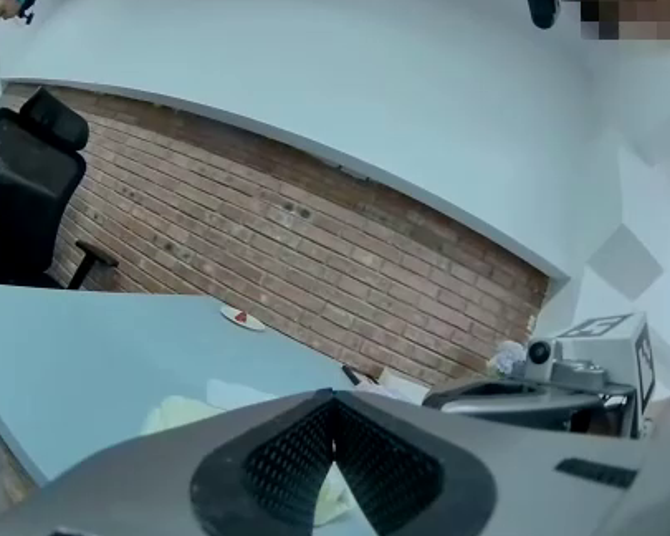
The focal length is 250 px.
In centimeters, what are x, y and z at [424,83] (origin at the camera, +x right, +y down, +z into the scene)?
(37.8, -77.9, 87.9)

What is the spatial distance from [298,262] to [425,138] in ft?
2.200

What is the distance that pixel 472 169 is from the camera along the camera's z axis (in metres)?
0.833

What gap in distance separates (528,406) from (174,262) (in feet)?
3.635

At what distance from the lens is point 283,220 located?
3.063 feet

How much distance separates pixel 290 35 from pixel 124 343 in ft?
4.458

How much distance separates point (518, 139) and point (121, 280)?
71.84 inches

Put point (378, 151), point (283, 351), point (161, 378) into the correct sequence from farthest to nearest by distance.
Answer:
point (378, 151) → point (283, 351) → point (161, 378)

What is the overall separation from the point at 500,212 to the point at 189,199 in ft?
4.044

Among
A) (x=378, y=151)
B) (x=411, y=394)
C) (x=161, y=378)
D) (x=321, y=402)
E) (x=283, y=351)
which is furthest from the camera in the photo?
(x=378, y=151)

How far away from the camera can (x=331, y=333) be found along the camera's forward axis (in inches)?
34.97

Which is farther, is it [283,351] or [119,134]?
[119,134]

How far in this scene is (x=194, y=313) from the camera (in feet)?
2.020

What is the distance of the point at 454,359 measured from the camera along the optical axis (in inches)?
34.74

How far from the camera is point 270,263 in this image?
91.5cm

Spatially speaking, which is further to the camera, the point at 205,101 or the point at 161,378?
the point at 205,101

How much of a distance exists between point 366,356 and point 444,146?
2.746ft

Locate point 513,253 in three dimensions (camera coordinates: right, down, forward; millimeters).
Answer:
(755, -59, 927)

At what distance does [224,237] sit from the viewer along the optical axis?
3.031 ft

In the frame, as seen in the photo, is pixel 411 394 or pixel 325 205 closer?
pixel 411 394

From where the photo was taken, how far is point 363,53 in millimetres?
896

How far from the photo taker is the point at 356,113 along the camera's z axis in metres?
0.852

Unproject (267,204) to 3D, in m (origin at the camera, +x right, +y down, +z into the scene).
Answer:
(-0.265, -0.250, 0.941)
